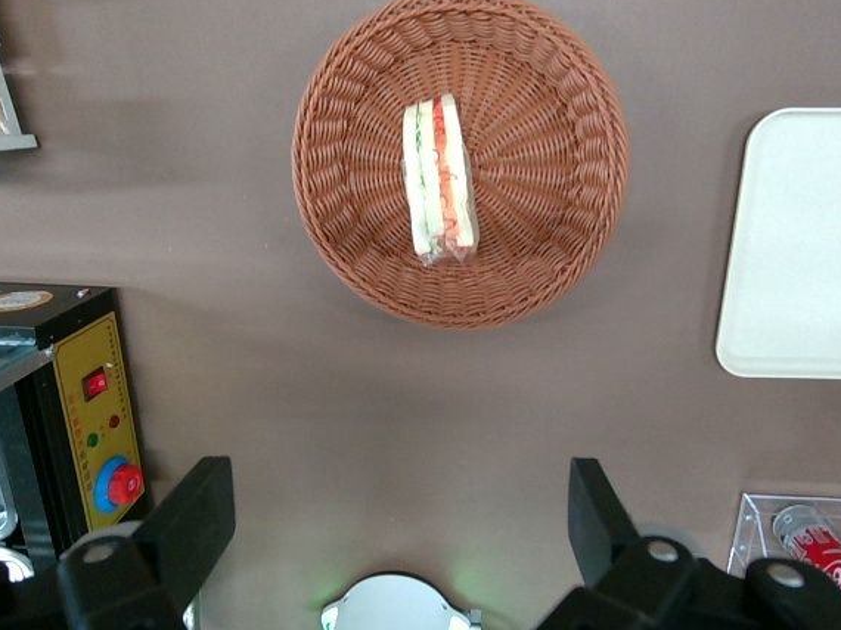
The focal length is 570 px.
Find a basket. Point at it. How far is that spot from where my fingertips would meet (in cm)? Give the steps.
Where the fingertips would meet: pixel (405, 467), depth ~ 16.3 cm
Basket: pixel (537, 102), depth ~ 51.6 cm
Ahead = object depth - fingertip depth = 51.6 - 16.3 = 35.3 cm
Right of the fingertips ~ 9.3 cm
Down from the fingertips ~ -21.6 cm
Total distance = sqrt(ahead**2 + right**2 + down**2) = sqrt(35.3**2 + 9.3**2 + (-21.6)**2) = 42.4 cm
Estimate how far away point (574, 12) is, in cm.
50.3
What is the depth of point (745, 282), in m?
0.562
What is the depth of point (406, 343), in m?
0.613
